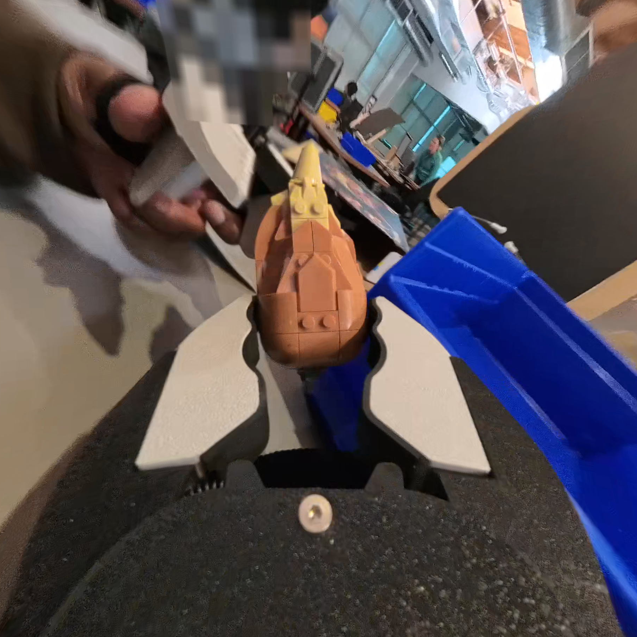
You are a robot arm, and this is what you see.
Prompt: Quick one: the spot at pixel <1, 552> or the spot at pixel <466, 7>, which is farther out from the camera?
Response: the spot at pixel <466, 7>

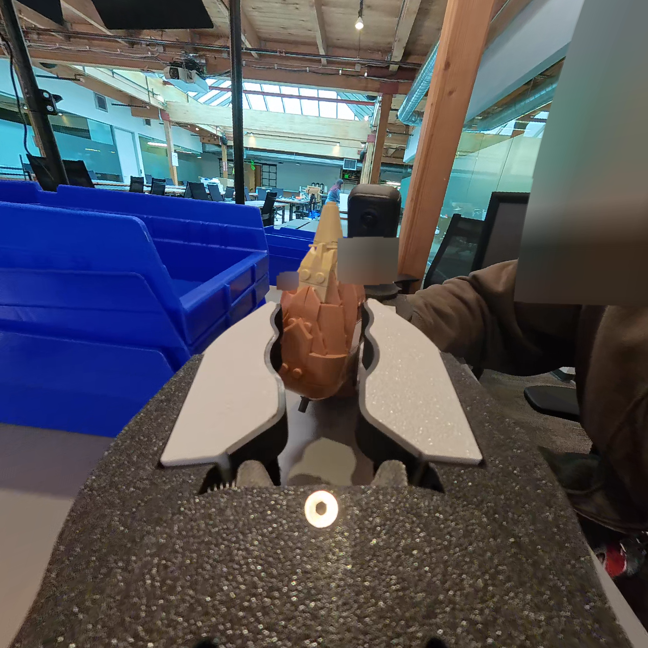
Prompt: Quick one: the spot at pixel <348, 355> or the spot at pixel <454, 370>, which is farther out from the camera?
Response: the spot at pixel <348, 355>

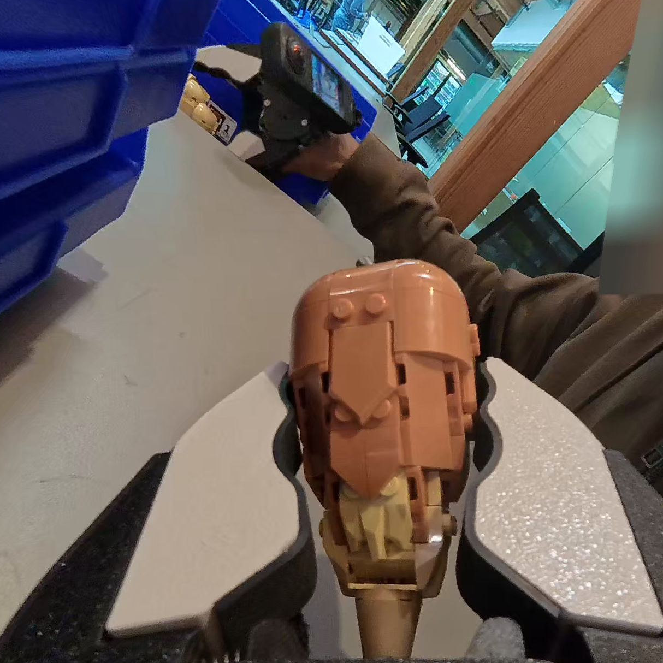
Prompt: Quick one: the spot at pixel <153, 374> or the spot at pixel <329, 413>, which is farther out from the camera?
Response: the spot at pixel <153, 374>

